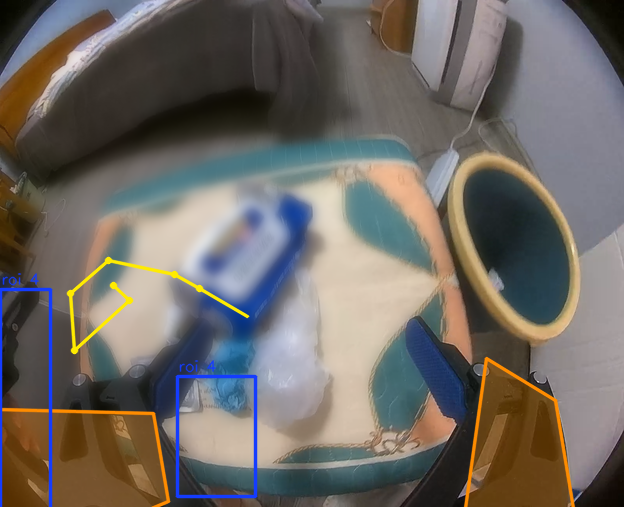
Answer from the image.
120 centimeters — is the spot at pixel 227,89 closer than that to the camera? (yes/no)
yes
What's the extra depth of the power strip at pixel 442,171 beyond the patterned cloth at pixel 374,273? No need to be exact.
26 centimeters
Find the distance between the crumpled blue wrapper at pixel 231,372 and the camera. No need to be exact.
19 centimeters
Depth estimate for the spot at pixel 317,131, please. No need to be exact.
65 centimeters
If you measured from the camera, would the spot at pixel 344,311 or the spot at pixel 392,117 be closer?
the spot at pixel 344,311
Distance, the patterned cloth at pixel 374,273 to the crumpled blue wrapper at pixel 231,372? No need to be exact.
16 centimeters
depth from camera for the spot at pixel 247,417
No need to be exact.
19 centimeters
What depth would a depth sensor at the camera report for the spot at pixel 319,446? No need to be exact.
17 centimeters
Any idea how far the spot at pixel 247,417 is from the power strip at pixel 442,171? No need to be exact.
60 centimeters
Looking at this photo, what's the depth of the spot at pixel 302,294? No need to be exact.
23 centimeters
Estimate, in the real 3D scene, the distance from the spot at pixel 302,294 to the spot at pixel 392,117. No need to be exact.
72 centimeters
